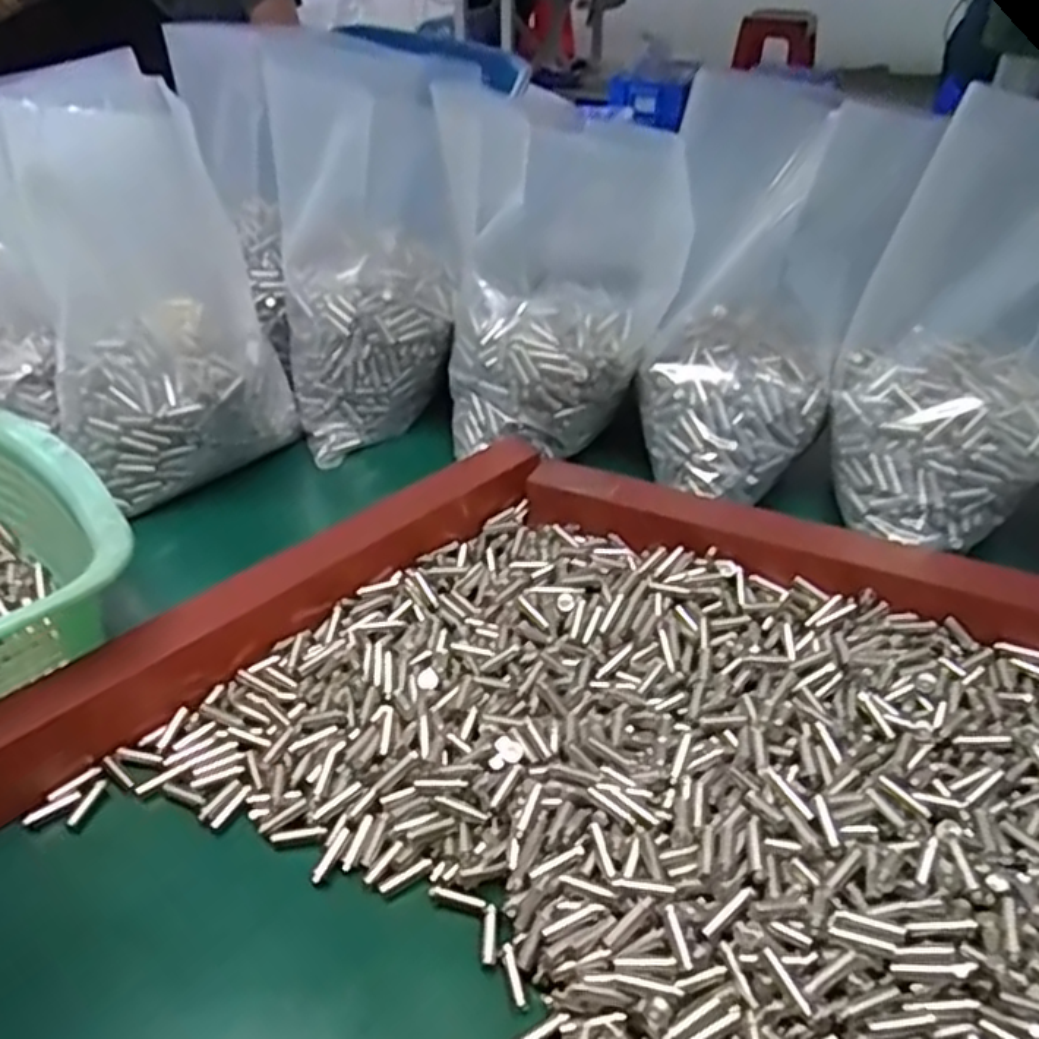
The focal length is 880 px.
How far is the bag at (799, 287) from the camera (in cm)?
47.0
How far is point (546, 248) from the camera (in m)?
0.459
